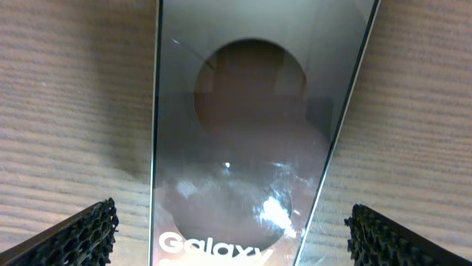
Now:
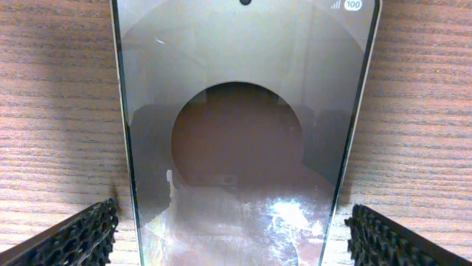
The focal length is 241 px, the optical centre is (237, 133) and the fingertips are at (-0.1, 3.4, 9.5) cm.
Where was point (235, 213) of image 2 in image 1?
[242, 161]
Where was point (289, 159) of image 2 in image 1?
[294, 113]
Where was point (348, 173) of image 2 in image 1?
[342, 137]
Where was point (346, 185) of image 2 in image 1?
[339, 148]
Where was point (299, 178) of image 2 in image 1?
[299, 133]
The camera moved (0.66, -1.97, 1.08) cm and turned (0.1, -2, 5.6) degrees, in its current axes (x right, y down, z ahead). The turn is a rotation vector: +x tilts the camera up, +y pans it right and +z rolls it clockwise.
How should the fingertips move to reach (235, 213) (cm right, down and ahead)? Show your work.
Same point in image 1: (242, 161)
Lens distortion: small
Without the rotation = (242, 161) rotated by (-0.1, 2, -5.6) degrees = (253, 160)
Disparity in y = 160 − 213 = -53 px
Pixels from centre = 160 − 133 = 27 px
Depth = (focal length × move down − pixels from centre × move ahead) / disparity = (241 × (-1.97) − 27 × 1.08) / (-53) = (-474.77 − 29.16) / (-53) = -503.93 / (-53) = 9.5 cm
Right of the camera = (x − centre x) × depth / focal length = (235 − 237) × 9.5 / 241 = -0.1 cm
Down from the camera = (y − centre y) × depth / focal length = (213 − 133) × 9.5 / 241 = 3.2 cm
From the fingertips = (right, down, depth) − fingertips = (-0.1, 3.2, 9.5) − (-0.1, 3.4, 9.5) = (0.0, -0.2, 0.0) cm
Between the fingers? yes
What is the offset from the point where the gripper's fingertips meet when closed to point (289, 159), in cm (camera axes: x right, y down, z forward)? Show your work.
Same point in image 1: (294, 113)
Lens distortion: small
Without the rotation = (294, 113) rotated by (-0.1, 2, -5.6) degrees = (301, 107)
Disparity in y = 107 − 159 = -52 px
Pixels from centre = 107 − 133 = -26 px
Depth = (focal length × move down − pixels from centre × move ahead) / disparity = (241 × (-1.97) − (-26) × 1.08) / (-52) = (-474.77 − (-28.08)) / (-52) = -446.69 / (-52) = 8.6 cm
Right of the camera = (x − centre x) × depth / focal length = (289 − 237) × 8.6 / 241 = 1.9 cm
Down from the camera = (y − centre y) × depth / focal length = (159 − 133) × 8.6 / 241 = 0.9 cm
From the fingertips = (right, down, depth) − fingertips = (1.9, 0.9, 8.6) − (-0.1, 3.4, 9.5) = (2.0, -2.5, -0.9) cm
Between the fingers? no
